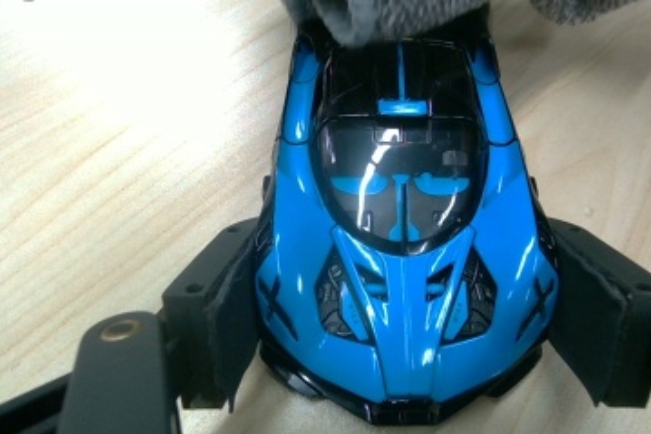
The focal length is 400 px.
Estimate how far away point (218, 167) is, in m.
0.128
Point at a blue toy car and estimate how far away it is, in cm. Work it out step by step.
Pixel: (407, 276)
Endpoints: (255, 233), (541, 209)
Size in pixels = sqrt((541 - 255)**2 + (233 - 209)**2) = 287 px
Real size ~ 6.0 cm
Distance = focal length * real size / size in pixels = 400 * 6.0 / 287 = 8.4 cm
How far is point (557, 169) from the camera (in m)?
0.129
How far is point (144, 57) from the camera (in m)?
0.155
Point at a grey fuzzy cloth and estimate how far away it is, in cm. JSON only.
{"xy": [361, 22], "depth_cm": 8.9}
